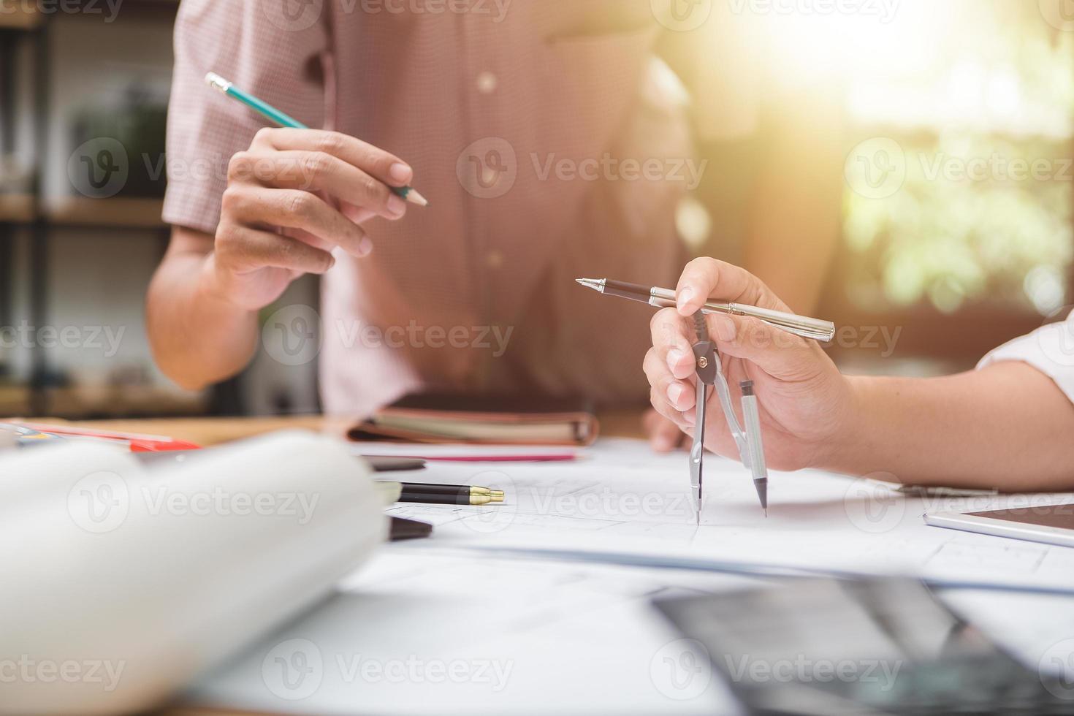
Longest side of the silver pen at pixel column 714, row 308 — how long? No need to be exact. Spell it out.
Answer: fourteen centimetres
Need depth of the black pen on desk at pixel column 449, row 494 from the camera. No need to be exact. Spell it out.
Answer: fifty-nine centimetres
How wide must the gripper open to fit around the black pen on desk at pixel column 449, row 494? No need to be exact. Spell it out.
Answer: one centimetre
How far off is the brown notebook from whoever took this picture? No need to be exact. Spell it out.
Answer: eighty-one centimetres
